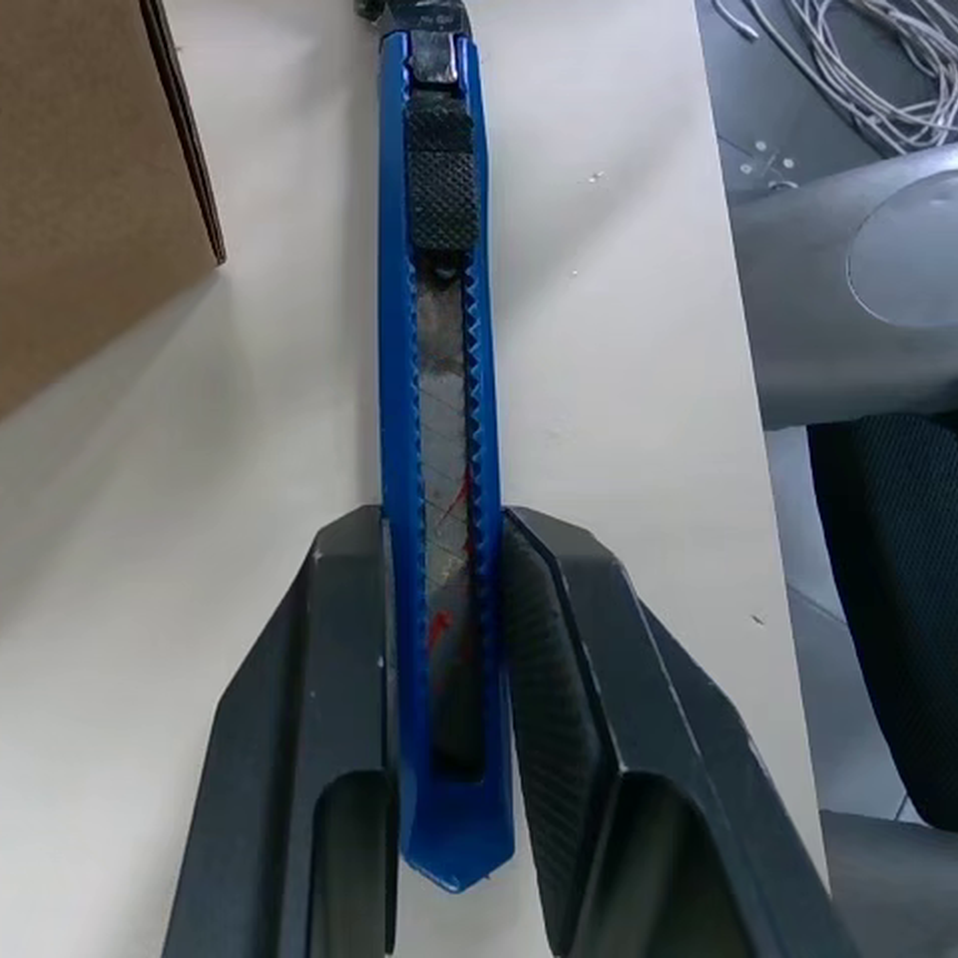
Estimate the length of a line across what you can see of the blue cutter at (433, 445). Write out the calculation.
True size ≈ 1.6 cm
Edges: (379, 447), (497, 443)
Size in the image = √((497 − 379)² + (447 − 443)²) = 118 px
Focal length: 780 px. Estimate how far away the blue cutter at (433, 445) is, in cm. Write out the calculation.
Depth = focal length × true size / size in the image = 780 × 1.6 / 118 = 10.6 cm
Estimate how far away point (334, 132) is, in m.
0.140
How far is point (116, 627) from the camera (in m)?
0.116
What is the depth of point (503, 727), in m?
0.093
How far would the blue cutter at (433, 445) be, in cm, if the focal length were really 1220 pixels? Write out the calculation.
Depth = focal length × true size / size in the image = 1220 × 1.6 / 118 = 16.5 cm
